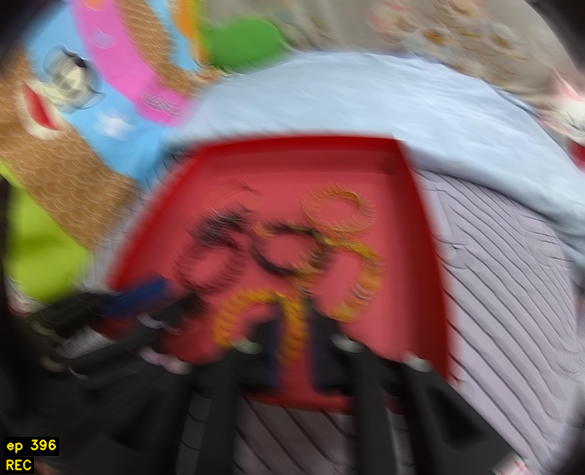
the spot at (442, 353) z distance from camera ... 92mm
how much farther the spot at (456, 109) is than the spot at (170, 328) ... 196mm
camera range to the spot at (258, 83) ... 443mm
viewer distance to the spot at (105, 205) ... 272mm
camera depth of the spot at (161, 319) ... 102mm
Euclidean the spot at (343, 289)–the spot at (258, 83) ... 523mm
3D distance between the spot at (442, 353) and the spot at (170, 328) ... 147mm
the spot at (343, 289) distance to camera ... 166mm
